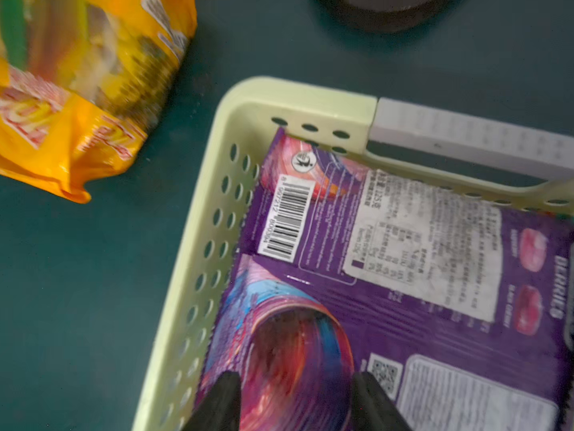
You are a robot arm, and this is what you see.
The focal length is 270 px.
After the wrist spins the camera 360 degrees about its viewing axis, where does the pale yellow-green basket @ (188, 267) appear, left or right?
Left.

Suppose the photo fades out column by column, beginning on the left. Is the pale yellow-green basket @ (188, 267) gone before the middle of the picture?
Yes.

